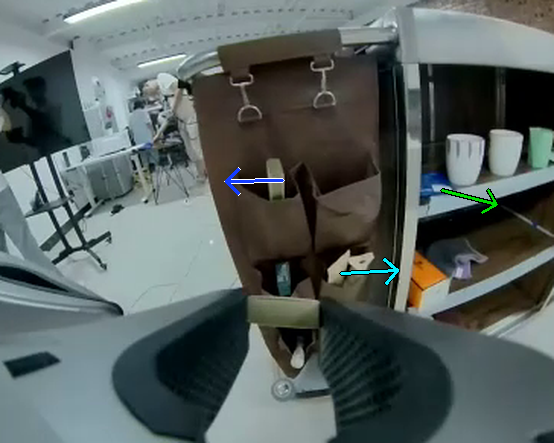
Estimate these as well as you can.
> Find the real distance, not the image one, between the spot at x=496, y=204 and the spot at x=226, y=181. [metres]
1.103 m
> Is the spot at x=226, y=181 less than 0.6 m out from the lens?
yep
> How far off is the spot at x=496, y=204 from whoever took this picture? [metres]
0.755 m
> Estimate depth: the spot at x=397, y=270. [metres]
0.396 m
